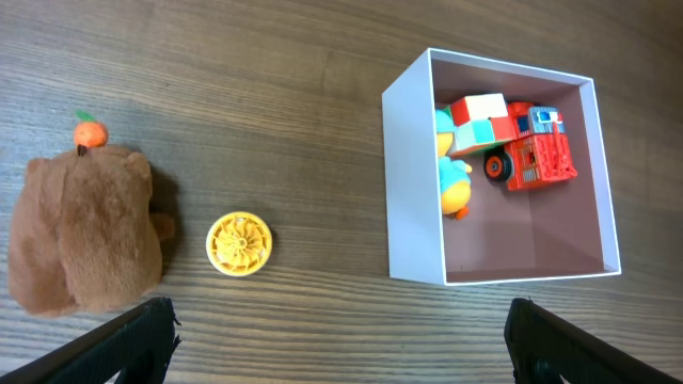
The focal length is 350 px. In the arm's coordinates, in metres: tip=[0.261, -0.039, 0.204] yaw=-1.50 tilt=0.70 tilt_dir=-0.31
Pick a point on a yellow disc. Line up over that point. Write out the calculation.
Yellow disc: pixel (240, 238)
Going straight down, the gripper lands at: (264, 274)
Error right in the image ≈ -0.023 m
Error up in the image ≈ 0.029 m
Image right, in the arm's axes = (cos(yaw), sin(yaw)) = (cos(-1.50), sin(-1.50)) = (0.071, -0.997)
Image up, in the arm's axes = (-sin(yaw), cos(yaw)) = (0.997, 0.071)
Move = error right × image right + error up × image up = -0.023 × (0.071, -0.997) + 0.029 × (0.997, 0.071) = (0.027, 0.025) m
Goal = tip + move = (0.261, -0.039) + (0.027, 0.025) = (0.288, -0.014) m
Distance to move = √(0.027² + 0.025²) = 0.037 m
Lined up already (within 0.02 m)? 0.037 ≥ 0.02, so no
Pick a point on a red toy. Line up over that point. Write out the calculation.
Red toy: pixel (529, 163)
Going straight down, the gripper lands at: (264, 274)
Error right in the image ≈ 0.247 m
Error up in the image ≈ 0.108 m
Image right, in the arm's axes = (cos(yaw), sin(yaw)) = (cos(-1.50), sin(-1.50)) = (0.071, -0.997)
Image up, in the arm's axes = (-sin(yaw), cos(yaw)) = (0.997, 0.071)
Move = error right × image right + error up × image up = 0.247 × (0.071, -0.997) + 0.108 × (0.997, 0.071) = (0.125, -0.239) m
Goal = tip + move = (0.261, -0.039) + (0.125, -0.239) = (0.386, -0.278) m
Distance to move = √(0.125² + (-0.239)²) = 0.270 m
Lined up already (within 0.02 m)? 0.270 ≥ 0.02, so no
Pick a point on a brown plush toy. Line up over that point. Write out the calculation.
Brown plush toy: pixel (86, 235)
Going straight down, the gripper lands at: (264, 274)
Error right in the image ≈ -0.108 m
Error up in the image ≈ 0.026 m
Image right, in the arm's axes = (cos(yaw), sin(yaw)) = (cos(-1.50), sin(-1.50)) = (0.071, -0.997)
Image up, in the arm's axes = (-sin(yaw), cos(yaw)) = (0.997, 0.071)
Move = error right × image right + error up × image up = -0.108 × (0.071, -0.997) + 0.026 × (0.997, 0.071) = (0.018, 0.110) m
Goal = tip + move = (0.261, -0.039) + (0.018, 0.110) = (0.279, 0.071) m
Distance to move = √(0.018² + 0.110²) = 0.111 m
Lined up already (within 0.02 m)? 0.111 ≥ 0.02, so no
